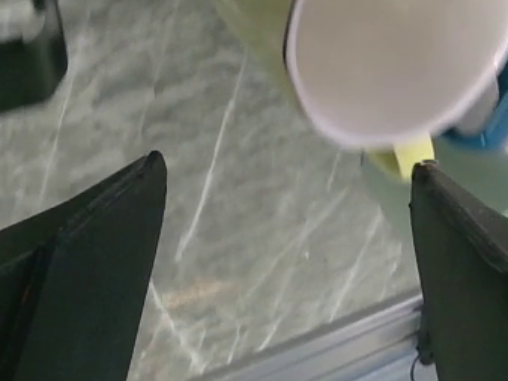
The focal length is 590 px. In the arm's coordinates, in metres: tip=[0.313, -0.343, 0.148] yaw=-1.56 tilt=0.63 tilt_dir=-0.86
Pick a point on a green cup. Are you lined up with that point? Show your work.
Green cup: pixel (495, 178)
Going straight down, the gripper lands at: (149, 16)
Gap right in the image ≈ 0.128 m
Gap up in the image ≈ -0.072 m
Image right, in the arm's axes = (cos(yaw), sin(yaw)) = (cos(-1.56), sin(-1.56)) = (0.011, -1.000)
Image up, in the arm's axes = (-sin(yaw), cos(yaw)) = (1.000, 0.011)
Move = gap right × image right + gap up × image up = 0.128 × (0.011, -1.000) + (-0.072) × (1.000, 0.011) = (-0.071, -0.129) m
Target = tip + move = (0.313, -0.343) + (-0.071, -0.129) = (0.242, -0.472) m
Length of the move = √((-0.071)² + (-0.129)²) = 0.147 m
Lined up (within 0.02 m)? 0.147 ≥ 0.02, so no
